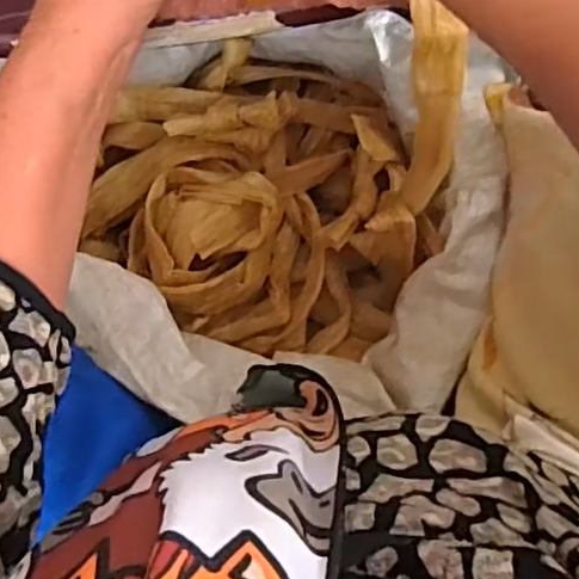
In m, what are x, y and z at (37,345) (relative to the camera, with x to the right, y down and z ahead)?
(-0.100, 0.021, 0.296)

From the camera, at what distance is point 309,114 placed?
521 mm

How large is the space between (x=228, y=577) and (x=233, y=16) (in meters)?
0.303

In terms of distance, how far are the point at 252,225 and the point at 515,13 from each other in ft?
0.823

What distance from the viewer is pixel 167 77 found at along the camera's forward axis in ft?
1.654

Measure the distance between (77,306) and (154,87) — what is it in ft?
0.564

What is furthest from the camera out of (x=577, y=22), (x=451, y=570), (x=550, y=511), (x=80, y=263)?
(x=80, y=263)

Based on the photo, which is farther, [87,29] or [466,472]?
[466,472]

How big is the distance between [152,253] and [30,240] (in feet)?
0.690

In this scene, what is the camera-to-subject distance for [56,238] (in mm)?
303

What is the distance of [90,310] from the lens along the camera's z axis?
0.436 metres

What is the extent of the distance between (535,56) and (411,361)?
0.204 meters

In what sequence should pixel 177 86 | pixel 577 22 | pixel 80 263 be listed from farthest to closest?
1. pixel 177 86
2. pixel 80 263
3. pixel 577 22

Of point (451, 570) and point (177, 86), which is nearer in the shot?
point (451, 570)

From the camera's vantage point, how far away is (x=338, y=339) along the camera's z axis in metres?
0.531

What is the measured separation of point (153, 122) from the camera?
52.7 centimetres

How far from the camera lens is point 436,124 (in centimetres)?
42.5

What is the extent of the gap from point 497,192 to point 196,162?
194 millimetres

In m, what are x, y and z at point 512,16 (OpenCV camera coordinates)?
(0.080, -0.100, 0.277)

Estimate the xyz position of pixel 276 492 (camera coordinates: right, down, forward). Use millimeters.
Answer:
(-6, 65, 259)

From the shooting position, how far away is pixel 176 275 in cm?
49.1

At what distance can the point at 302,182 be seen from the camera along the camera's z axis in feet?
1.715
